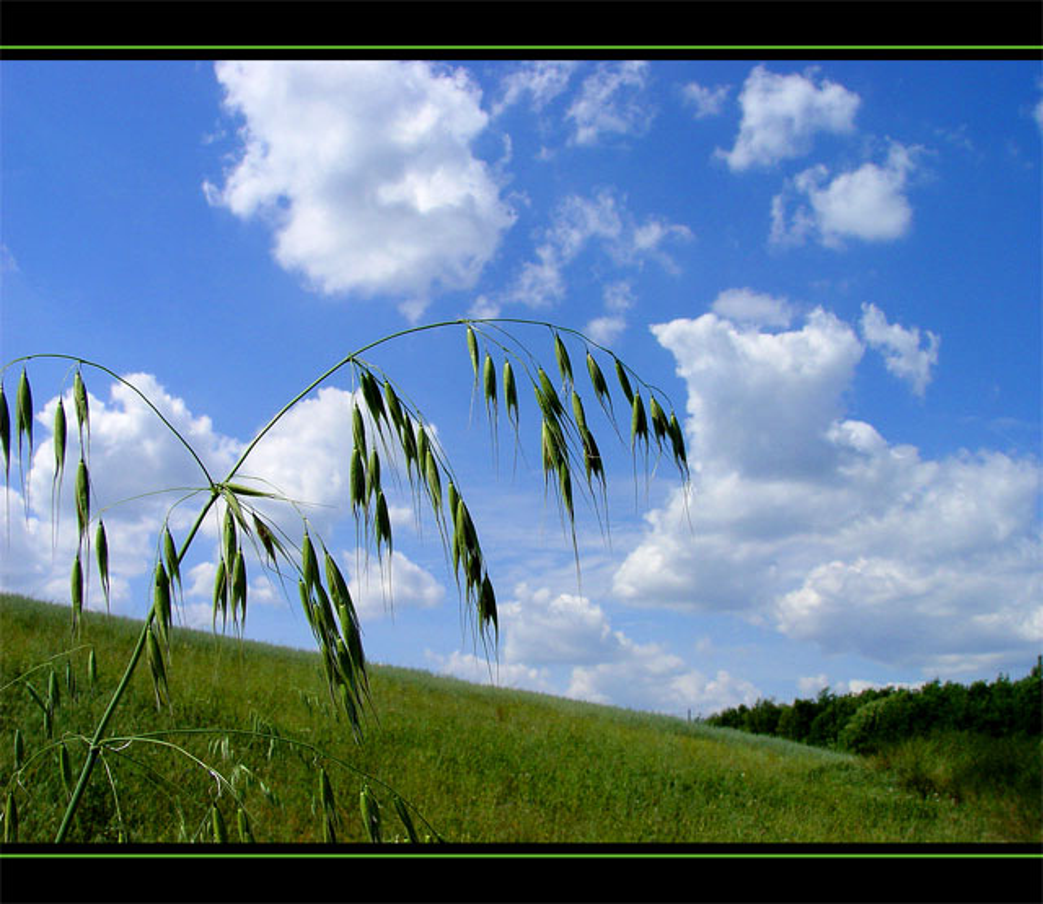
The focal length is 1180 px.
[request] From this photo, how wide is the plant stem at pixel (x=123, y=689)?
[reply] around 4 mm
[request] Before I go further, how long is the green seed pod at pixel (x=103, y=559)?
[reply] around 37 mm
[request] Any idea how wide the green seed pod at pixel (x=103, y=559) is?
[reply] around 4 mm
